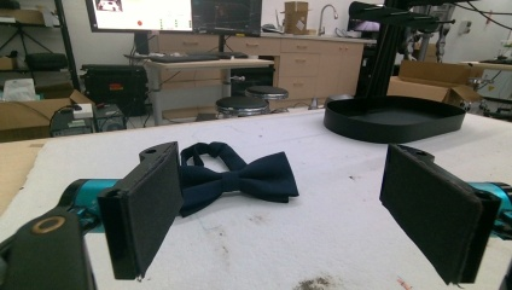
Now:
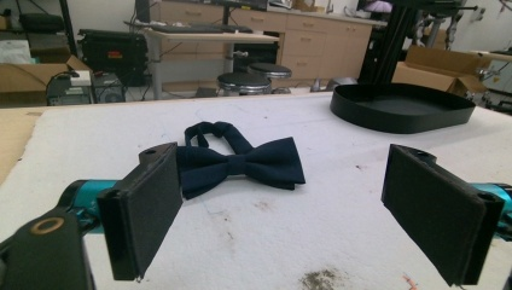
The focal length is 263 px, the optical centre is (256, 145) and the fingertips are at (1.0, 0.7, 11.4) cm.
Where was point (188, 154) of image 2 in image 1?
[184, 173]
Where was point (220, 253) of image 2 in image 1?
[215, 266]
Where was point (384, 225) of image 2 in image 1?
[378, 232]
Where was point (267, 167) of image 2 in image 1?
[261, 181]
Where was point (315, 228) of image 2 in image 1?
[309, 238]
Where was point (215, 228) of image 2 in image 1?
[210, 243]
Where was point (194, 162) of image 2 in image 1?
[189, 181]
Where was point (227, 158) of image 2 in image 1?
[221, 175]
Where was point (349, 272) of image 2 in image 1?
[343, 278]
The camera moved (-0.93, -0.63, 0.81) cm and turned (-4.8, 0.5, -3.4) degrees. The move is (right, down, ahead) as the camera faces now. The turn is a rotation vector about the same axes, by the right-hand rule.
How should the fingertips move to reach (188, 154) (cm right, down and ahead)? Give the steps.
Same point in image 1: (184, 173)
Lens distortion: small
With the camera's turn undone = (184, 173) rotated by (4.8, -0.5, 3.4) degrees = (181, 147)
Parallax in x = 181 - 188 = -7 px, too small to triangulate
Depth ≈ 22.5 cm
Right of the camera = (x - centre x) × depth / focal length = (188 - 256) × 22.5 / 263 = -5.8 cm
Down from the camera = (y - centre y) × depth / focal length = (154 - 145) × 22.5 / 263 = 0.8 cm
From the fingertips = (right, down, depth) - fingertips = (-5.8, 0.8, 22.5) - (1.0, 0.7, 11.4) = (-6.8, 0.1, 11.1) cm
Would closing now pinch that exact spot? no
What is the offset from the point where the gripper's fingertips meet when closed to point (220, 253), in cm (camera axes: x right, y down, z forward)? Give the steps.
Same point in image 1: (215, 266)
Lens distortion: small
With the camera's turn undone = (215, 266) rotated by (4.8, -0.5, 3.4) degrees = (208, 238)
Parallax in y = 238 - 253 = -15 px
Pixels from centre = 238 - 145 = 93 px
Depth = (focal length × move down - pixels from centre × move ahead) / parallax = (263 × (-0.63) - 93 × 0.81) / (-15) = (-165.69 - 75.33) / (-15) = -241.02 / (-15) = 16.1 cm
Right of the camera = (x - centre x) × depth / focal length = (220 - 256) × 16.1 / 263 = -2.2 cm
Down from the camera = (y - centre y) × depth / focal length = (253 - 145) × 16.1 / 263 = 6.6 cm
From the fingertips = (right, down, depth) - fingertips = (-2.2, 6.6, 16.1) - (1.0, 0.7, 11.4) = (-3.2, 5.9, 4.7) cm
Would closing now pinch that exact spot? no
